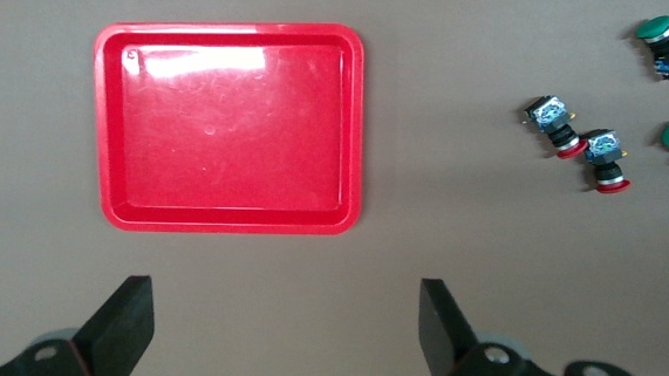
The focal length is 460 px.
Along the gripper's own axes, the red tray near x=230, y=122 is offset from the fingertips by 0.10m left, 0.04m up and 0.43m forward.
